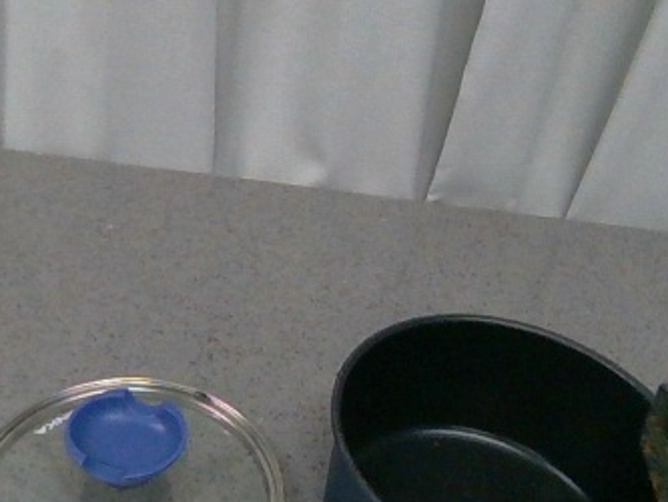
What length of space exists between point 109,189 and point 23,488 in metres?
0.336

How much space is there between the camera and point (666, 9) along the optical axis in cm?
62.5

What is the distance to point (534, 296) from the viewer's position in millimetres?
637

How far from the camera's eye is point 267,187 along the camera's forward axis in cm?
72.2

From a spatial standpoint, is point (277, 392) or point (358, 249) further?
point (358, 249)

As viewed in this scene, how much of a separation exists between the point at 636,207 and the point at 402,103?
0.230m

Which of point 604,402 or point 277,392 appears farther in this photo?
point 277,392

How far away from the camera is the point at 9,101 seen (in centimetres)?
70.1

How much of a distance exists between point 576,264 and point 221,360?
32.2 cm

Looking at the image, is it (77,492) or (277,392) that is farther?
(277,392)

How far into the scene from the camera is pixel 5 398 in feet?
1.516

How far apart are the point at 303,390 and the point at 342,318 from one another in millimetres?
84

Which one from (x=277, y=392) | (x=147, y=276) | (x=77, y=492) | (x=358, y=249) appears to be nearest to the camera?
(x=77, y=492)

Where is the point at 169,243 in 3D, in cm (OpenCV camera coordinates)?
(-13.1, -0.5, 62.6)

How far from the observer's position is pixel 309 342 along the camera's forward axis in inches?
21.61

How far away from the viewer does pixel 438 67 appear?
0.675 meters

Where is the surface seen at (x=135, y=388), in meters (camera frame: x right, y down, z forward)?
(-0.121, 0.084, 0.475)

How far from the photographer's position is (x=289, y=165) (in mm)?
730

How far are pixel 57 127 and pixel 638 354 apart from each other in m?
0.517

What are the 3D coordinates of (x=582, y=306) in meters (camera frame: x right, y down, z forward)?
(0.186, 0.042, 0.633)

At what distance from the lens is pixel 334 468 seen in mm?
380

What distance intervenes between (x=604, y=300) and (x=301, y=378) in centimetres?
26.5

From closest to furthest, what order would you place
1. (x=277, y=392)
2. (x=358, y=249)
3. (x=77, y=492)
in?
(x=77, y=492)
(x=277, y=392)
(x=358, y=249)
